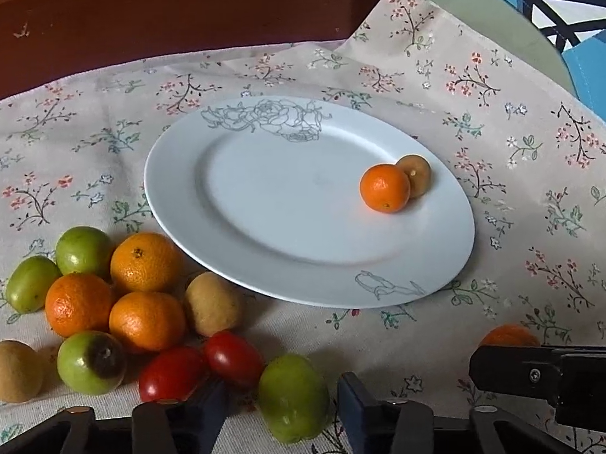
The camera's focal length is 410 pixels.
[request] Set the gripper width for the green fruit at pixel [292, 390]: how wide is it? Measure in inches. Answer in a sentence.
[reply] Side to side, the width of the green fruit at pixel [292, 390] is about 1.1 inches.
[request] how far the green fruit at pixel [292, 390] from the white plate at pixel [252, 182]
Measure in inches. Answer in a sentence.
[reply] The distance of the green fruit at pixel [292, 390] from the white plate at pixel [252, 182] is about 5.6 inches.
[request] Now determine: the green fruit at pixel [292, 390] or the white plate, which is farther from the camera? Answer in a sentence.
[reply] In terms of distance to the camera, between the green fruit at pixel [292, 390] and the white plate the larger belongs to the white plate.
